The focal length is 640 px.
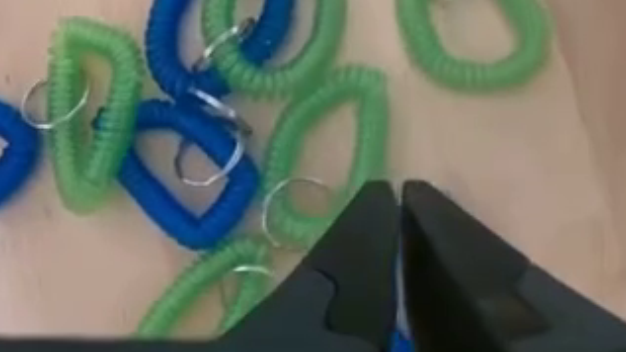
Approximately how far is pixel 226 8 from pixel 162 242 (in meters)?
0.079

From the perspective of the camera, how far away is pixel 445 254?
0.079 metres

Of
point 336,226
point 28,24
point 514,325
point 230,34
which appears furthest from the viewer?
point 28,24

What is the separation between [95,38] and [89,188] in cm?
4.8

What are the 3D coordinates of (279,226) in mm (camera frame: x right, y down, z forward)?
(-10, 15, 204)

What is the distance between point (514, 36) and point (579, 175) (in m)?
0.050

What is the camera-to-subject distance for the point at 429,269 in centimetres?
8.5

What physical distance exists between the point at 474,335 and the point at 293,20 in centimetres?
15.5

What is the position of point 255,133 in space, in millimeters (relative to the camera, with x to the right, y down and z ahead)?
(-18, -14, 207)

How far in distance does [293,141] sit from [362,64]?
0.117ft

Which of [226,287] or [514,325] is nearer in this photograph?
[514,325]

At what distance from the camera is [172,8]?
8.01 inches

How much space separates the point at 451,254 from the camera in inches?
3.09

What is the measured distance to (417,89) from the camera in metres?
0.211

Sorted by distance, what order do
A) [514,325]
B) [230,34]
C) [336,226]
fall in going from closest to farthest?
[514,325]
[336,226]
[230,34]

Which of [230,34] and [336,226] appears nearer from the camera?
[336,226]

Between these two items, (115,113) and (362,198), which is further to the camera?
(115,113)

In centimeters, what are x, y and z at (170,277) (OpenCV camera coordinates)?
(-4.6, 3.3, 21.4)

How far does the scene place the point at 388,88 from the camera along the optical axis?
0.211 m

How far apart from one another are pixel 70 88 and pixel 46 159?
27mm

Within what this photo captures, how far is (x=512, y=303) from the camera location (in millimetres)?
66

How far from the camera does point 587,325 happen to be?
63 mm

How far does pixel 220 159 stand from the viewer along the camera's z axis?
0.201 m
